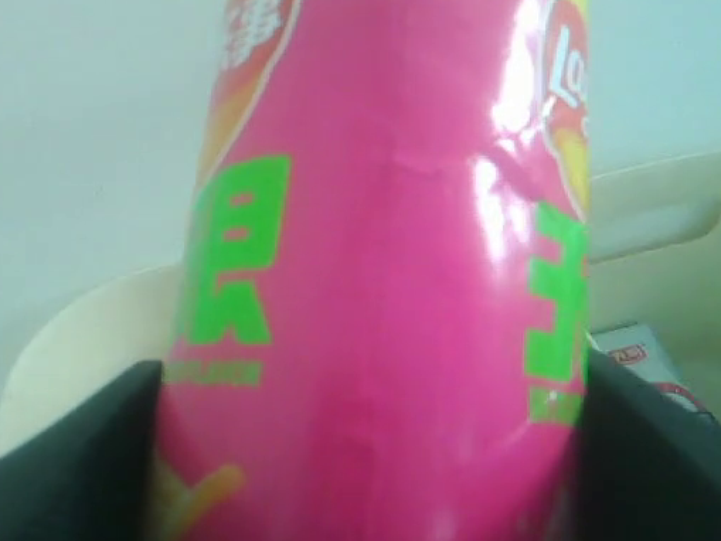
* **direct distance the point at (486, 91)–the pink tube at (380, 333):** 35mm
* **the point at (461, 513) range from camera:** 69mm
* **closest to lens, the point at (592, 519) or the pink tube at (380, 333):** The pink tube at (380, 333)
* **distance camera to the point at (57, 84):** 199mm
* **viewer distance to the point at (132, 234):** 241mm
